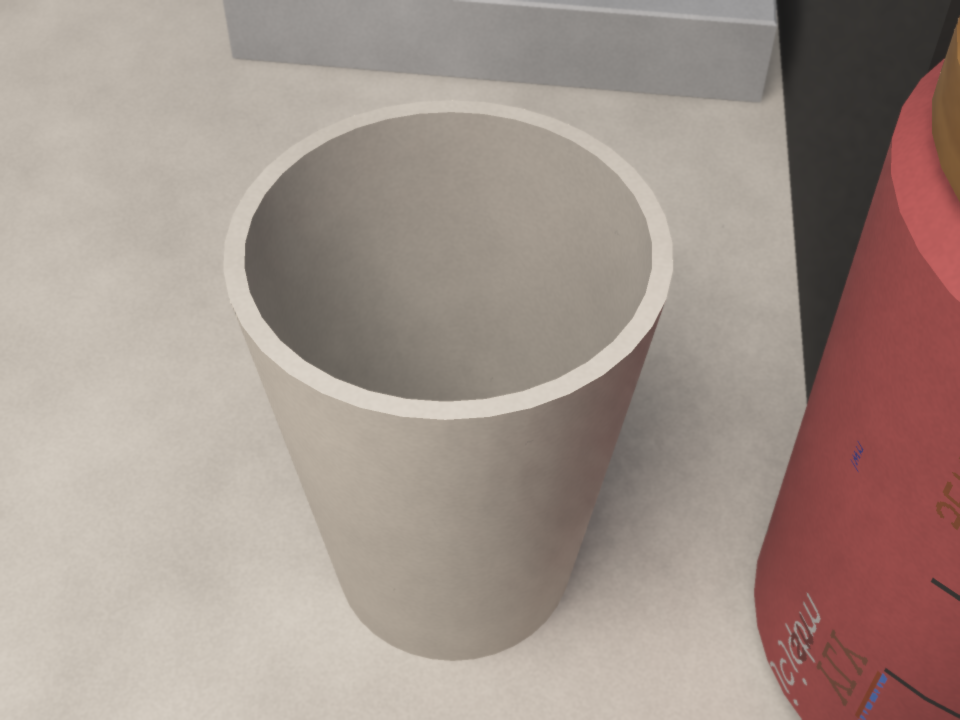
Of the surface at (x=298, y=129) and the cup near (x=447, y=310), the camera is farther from the surface at (x=298, y=129).
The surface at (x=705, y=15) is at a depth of 0.329 m.
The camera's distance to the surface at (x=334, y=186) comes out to 0.211 m.
